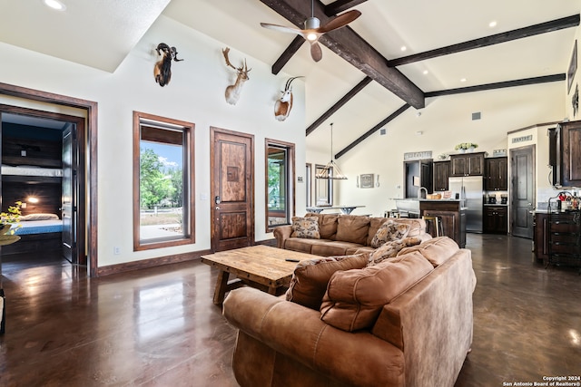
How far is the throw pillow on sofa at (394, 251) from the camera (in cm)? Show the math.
Opposite edges: (368, 260), (421, 239)
Actual span ≈ 36.9 cm
Span in the image = √((421 − 368)² + (260 − 239)²) = 57 px
Focal length ≈ 280 px
Distance = focal length × actual span ÷ span in the image = 280 × 36.9 ÷ 57 = 181.3 cm
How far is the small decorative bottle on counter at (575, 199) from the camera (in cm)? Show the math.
Opposite edges: (575, 190), (575, 209)
Actual span ≈ 30.9 cm
Span in the image = 209 − 190 = 19 px
Distance = focal length × actual span ÷ span in the image = 280 × 30.9 ÷ 19 = 455.4 cm
